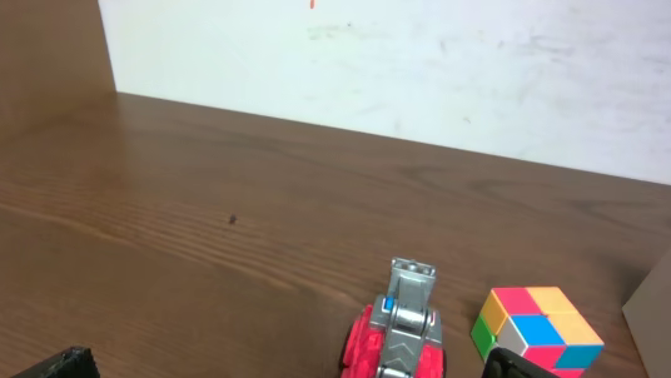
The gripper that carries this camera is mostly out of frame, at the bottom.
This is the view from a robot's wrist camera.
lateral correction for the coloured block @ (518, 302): right
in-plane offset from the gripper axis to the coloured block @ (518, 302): 157 millimeters right, then 92 millimeters down
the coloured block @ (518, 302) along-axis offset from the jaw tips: 149 millimeters
